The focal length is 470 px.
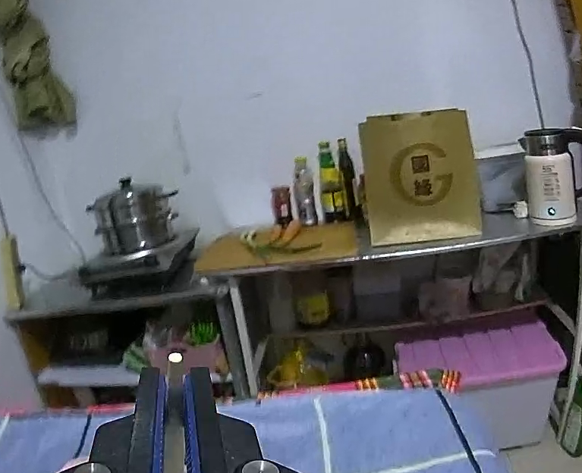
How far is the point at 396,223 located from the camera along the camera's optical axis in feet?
3.829

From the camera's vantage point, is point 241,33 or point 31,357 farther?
point 241,33

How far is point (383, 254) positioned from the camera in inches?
44.85

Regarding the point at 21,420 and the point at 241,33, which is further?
the point at 241,33

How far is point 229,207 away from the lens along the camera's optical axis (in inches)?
64.49

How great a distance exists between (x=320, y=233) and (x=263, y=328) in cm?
35.3

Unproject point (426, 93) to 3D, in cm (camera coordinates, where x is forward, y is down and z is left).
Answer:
(148.7, -47.4, -47.7)

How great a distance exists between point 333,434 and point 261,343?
902mm

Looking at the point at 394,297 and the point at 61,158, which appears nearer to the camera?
the point at 394,297

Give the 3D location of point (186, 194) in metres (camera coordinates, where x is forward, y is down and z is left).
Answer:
(1.641, -0.152, 0.372)

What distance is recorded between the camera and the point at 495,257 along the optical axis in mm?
1417

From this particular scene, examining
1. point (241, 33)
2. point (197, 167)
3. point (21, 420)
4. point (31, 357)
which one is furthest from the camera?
point (197, 167)

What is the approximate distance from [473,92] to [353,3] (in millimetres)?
493

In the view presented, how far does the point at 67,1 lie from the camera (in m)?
1.480

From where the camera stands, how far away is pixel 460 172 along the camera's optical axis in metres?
1.097

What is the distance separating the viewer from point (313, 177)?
1.582 m

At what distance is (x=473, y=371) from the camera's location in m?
1.239

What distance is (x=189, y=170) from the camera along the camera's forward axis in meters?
1.620

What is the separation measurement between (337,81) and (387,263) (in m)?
0.612

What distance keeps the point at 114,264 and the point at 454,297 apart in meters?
1.077

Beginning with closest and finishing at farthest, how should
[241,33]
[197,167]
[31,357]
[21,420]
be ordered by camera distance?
[21,420]
[31,357]
[241,33]
[197,167]

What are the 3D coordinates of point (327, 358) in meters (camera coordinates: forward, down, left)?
(1.628, 0.429, -0.140)
